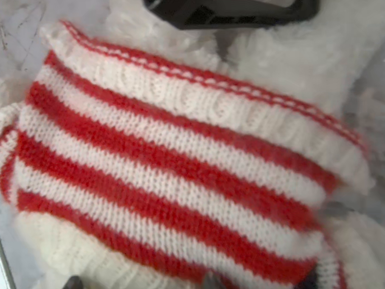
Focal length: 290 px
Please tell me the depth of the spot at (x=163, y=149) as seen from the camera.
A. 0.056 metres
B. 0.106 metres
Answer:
B
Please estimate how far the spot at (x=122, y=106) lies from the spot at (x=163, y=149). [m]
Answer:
0.024 metres
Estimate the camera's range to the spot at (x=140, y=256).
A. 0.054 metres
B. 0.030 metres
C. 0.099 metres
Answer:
C
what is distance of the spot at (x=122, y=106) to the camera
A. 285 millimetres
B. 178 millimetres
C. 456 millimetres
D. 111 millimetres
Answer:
D
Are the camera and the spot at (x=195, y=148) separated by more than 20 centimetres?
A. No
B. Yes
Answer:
A
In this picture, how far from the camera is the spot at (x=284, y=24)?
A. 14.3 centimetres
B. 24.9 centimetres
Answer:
A
